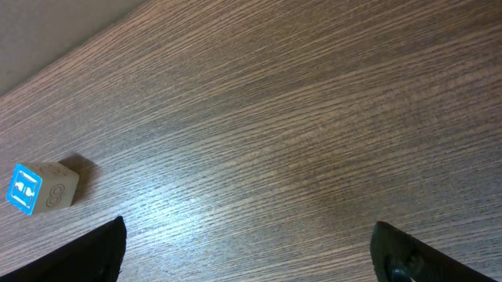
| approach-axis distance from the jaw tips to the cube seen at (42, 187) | 7 centimetres |
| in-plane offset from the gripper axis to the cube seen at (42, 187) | left 15 centimetres; down 3 centimetres |
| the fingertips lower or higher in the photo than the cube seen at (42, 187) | lower |
